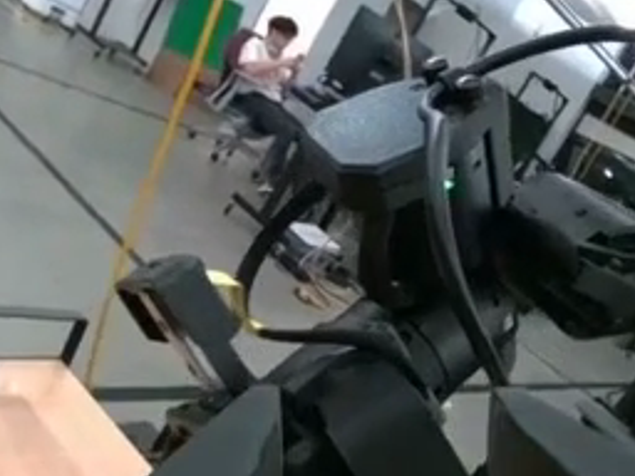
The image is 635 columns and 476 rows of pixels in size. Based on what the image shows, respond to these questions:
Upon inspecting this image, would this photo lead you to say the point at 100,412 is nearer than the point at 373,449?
No

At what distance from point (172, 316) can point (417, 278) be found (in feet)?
0.318

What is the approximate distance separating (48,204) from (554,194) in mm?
3181

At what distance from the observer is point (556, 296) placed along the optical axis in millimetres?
331

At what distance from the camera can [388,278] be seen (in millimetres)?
313

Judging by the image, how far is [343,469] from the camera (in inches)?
11.52

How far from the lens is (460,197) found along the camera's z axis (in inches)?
12.04

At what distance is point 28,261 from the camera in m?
2.754

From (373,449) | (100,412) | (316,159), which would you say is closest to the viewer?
(373,449)

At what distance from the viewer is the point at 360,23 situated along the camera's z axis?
179.87 inches

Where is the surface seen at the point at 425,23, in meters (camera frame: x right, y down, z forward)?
(0.630, -1.252, 4.769)

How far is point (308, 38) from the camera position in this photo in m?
4.592

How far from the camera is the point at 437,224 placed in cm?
28.9

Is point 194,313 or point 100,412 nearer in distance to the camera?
point 194,313

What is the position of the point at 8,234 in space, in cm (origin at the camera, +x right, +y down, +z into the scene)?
(-110.6, -1.2, 286.8)

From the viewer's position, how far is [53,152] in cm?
378.2

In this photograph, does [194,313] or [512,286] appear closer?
[194,313]

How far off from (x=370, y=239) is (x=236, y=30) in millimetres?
4378

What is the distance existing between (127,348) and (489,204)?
7.997 ft

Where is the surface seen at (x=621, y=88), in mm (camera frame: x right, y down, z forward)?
(1672, -823, 4464)

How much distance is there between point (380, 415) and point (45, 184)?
3432mm

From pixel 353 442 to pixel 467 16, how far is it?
188.94 inches

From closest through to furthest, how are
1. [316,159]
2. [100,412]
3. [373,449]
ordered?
[373,449] → [316,159] → [100,412]
